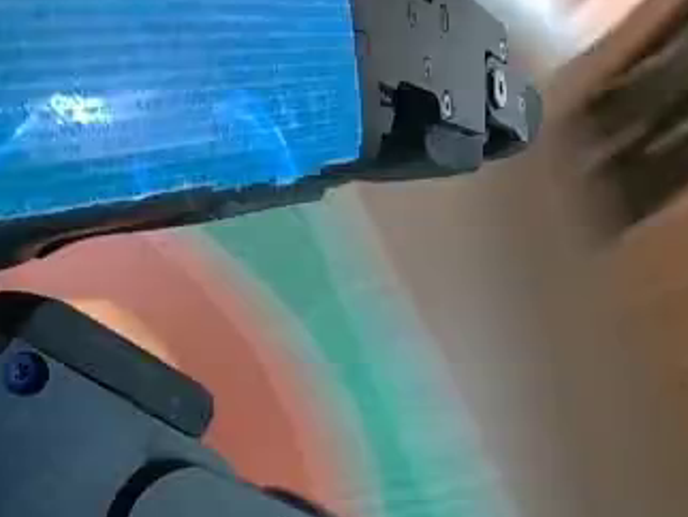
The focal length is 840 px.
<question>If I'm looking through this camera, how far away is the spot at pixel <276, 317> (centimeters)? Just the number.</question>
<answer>45.5</answer>
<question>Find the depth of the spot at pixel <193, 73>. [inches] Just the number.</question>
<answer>2.7</answer>
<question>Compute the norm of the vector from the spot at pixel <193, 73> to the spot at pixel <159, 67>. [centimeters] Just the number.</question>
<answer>0.3</answer>
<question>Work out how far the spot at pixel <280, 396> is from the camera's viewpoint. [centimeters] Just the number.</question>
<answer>27.7</answer>
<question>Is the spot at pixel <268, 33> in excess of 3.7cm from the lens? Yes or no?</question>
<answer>Yes.</answer>
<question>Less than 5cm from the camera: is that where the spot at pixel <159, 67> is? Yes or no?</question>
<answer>No.</answer>
